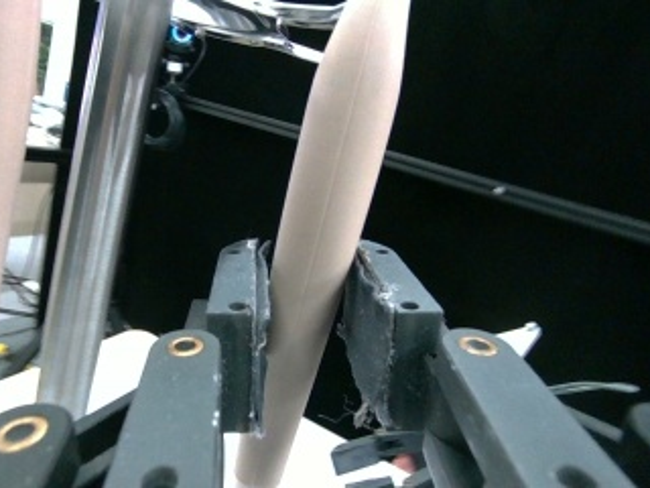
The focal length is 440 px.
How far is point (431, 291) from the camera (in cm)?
112.1
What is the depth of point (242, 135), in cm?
126.3
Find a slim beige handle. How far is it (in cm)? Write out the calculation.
Pixel: (358, 74)
Endpoints: (280, 231), (355, 249)
Apparent span = √((355 - 280)² + (249 - 231)²) = 77 px
Actual span ≈ 1.6 cm
Depth = focal length × actual span / apparent span = 440 × 1.6 / 77 = 9.1 cm
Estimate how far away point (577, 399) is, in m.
1.024
